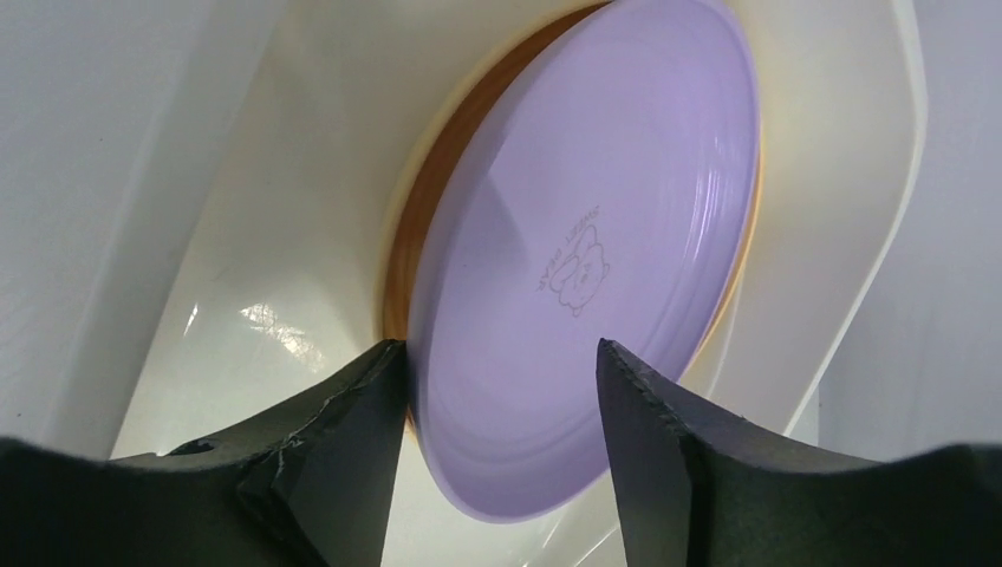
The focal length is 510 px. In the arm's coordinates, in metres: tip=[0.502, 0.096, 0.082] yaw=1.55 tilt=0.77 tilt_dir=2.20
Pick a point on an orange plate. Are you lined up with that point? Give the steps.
Orange plate: at (411, 230)
Going straight down, the gripper lands at: (457, 320)
Offset right in the image: about 0.000 m
Offset up in the image: about 0.023 m
Image right, in the arm's axes = (cos(yaw), sin(yaw)) = (cos(1.55), sin(1.55)) = (0.021, 1.000)
Image up, in the arm's axes = (-sin(yaw), cos(yaw)) = (-1.000, 0.021)
Move = offset right * image right + offset up * image up = 0.000 * (0.021, 1.000) + 0.023 * (-1.000, 0.021) = (-0.023, 0.000) m
Target = tip + move = (0.502, 0.096) + (-0.023, 0.000) = (0.479, 0.096) m
Distance to move = sqrt((-0.023)^2 + 0.000^2) = 0.023 m
Lined up (within 0.02 m)? 0.023 >= 0.02, so no
